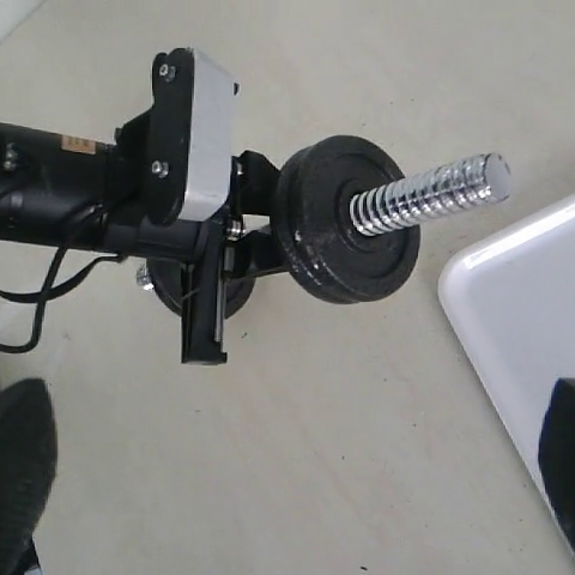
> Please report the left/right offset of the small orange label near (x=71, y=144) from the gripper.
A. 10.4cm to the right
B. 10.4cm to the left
B
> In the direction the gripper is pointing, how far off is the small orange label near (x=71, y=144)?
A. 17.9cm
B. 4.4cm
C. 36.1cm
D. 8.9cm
A
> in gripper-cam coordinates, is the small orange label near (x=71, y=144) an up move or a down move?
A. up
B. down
A
